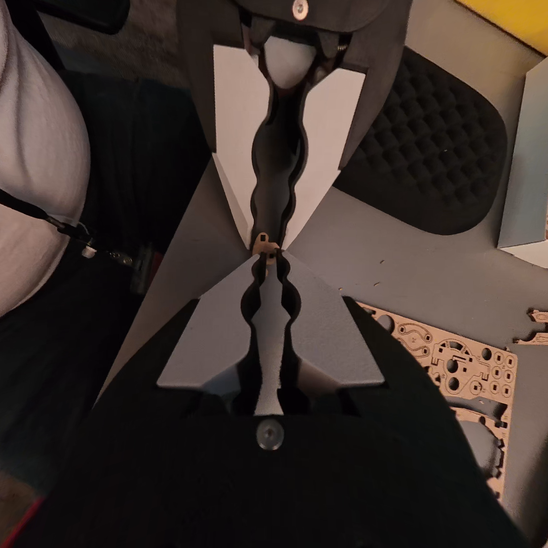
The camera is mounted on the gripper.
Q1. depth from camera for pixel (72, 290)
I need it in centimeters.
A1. 26 cm

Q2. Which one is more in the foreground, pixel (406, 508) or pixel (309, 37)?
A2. pixel (406, 508)

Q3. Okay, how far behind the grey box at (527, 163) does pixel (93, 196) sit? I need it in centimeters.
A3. 6 cm

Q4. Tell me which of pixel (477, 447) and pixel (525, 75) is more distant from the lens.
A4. pixel (525, 75)

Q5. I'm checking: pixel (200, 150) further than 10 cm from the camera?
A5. yes

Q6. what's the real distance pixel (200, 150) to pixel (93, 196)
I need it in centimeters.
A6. 13 cm

